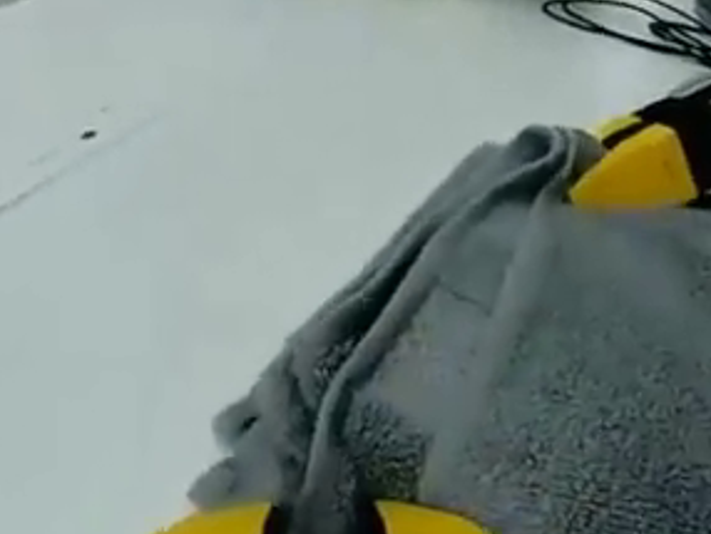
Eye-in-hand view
1. Is the spot at pixel 543,242 further away from the camera than the grey terry towel @ 637,408?
[A] No [B] Yes
B
2. How much distance separates the camera from the spot at pixel 426,78?
[A] 588 mm [B] 340 mm
B
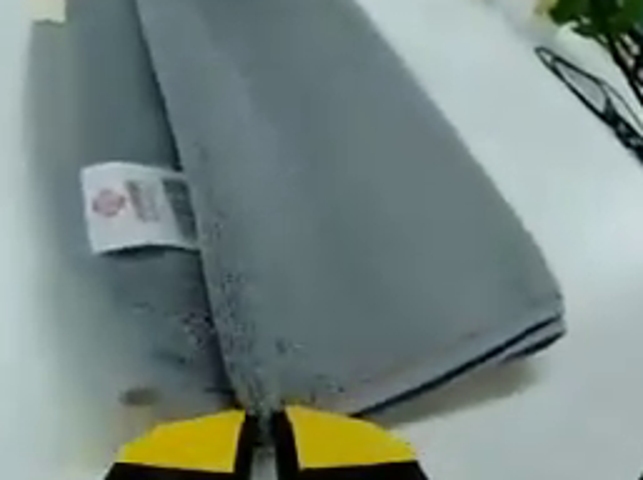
3. Is the spot at pixel 318,181 further away from the camera than the spot at pixel 103,223?
[A] Yes [B] No
A
4. How much distance separates the camera from the white fabric label @ 136,206?
[A] 263 mm [B] 82 mm [C] 147 mm [D] 46 mm
C
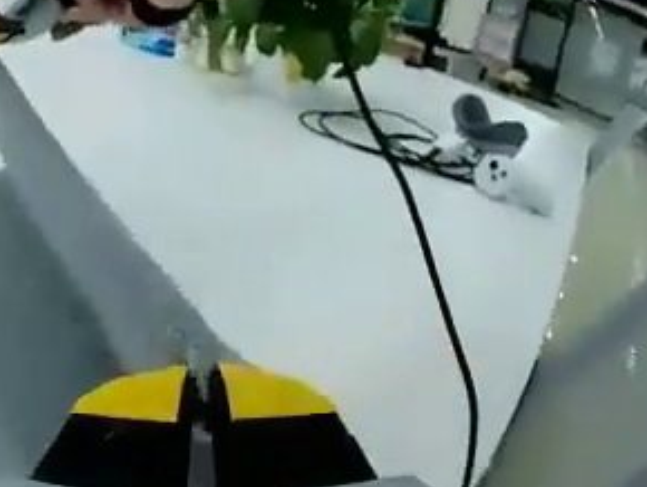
5. Is the spot at pixel 489,94 further away from the camera than the spot at pixel 581,394?
[A] No [B] Yes
B
6. How much distance separates the camera from the spot at pixel 512,240?
[A] 561 mm [B] 1013 mm [C] 3303 mm [D] 1829 mm
A
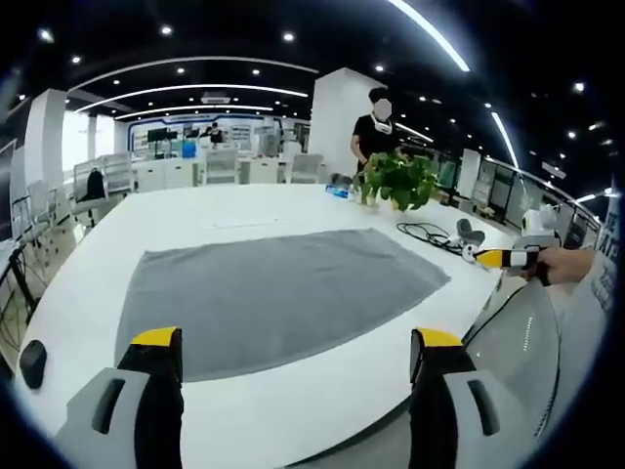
7. Is the white table @ 244,200 further away from the camera than the spot at pixel 444,319?
[A] No [B] Yes
B
8. How much distance separates the camera from the spot at pixel 190,218?
[A] 2138 mm [B] 612 mm [C] 1144 mm [D] 327 mm
B
